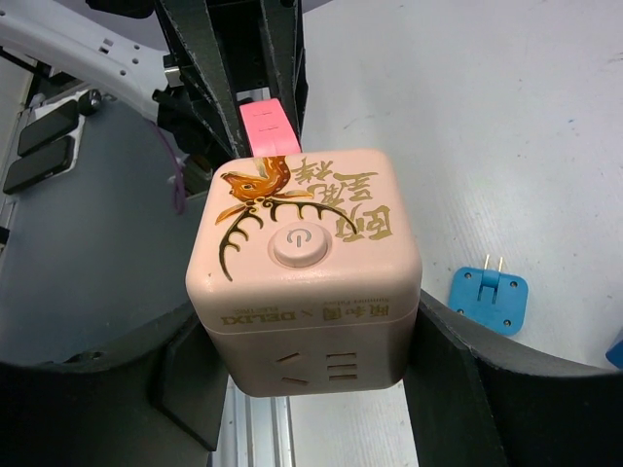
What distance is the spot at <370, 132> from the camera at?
481 millimeters.

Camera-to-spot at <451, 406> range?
83 millimeters.

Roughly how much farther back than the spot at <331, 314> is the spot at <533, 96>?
332 millimeters.

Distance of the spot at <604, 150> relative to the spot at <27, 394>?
466 millimeters.

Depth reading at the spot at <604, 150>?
372 millimeters.

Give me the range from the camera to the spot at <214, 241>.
93 millimeters.

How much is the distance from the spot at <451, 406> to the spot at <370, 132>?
434 millimeters.

